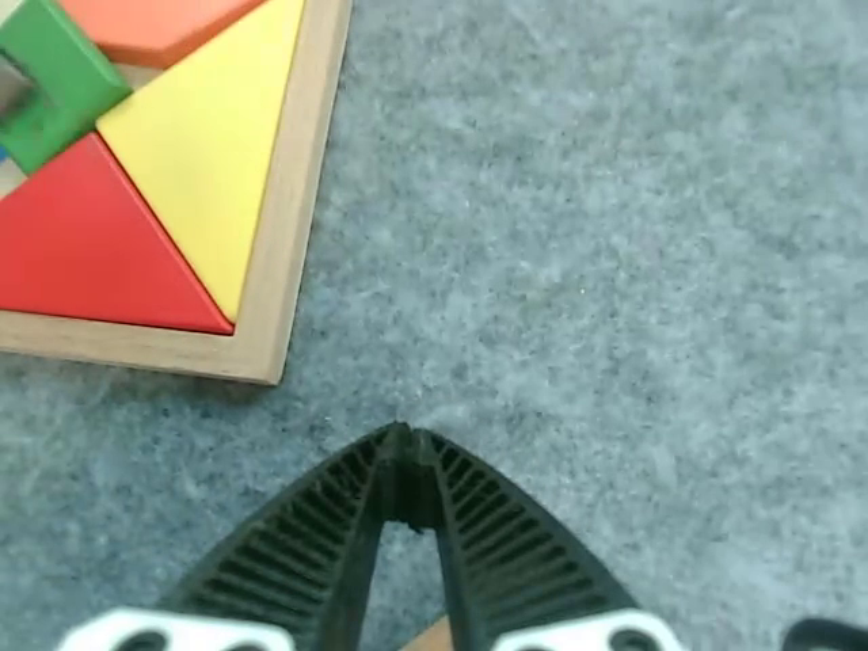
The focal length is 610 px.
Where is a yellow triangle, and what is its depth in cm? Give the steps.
Pixel: (191, 136)
Edge pixels: (97, 124), (268, 160)
Size in the image = √((268 − 97)² + (160 − 124)²) = 175 px
True size ≈ 4.7 cm
Depth = focal length × true size ÷ size in the image = 610 × 4.7 ÷ 175 = 16.4 cm
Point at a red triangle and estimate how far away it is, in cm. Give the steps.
Pixel: (86, 250)
Edge pixels: (44, 313), (163, 230)
Size in the image = √((163 − 44)² + (313 − 230)²) = 145 px
True size ≈ 3.5 cm
Depth = focal length × true size ÷ size in the image = 610 × 3.5 ÷ 145 = 14.7 cm
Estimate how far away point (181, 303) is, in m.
0.145
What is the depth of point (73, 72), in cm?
15.6
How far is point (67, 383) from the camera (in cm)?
15.4
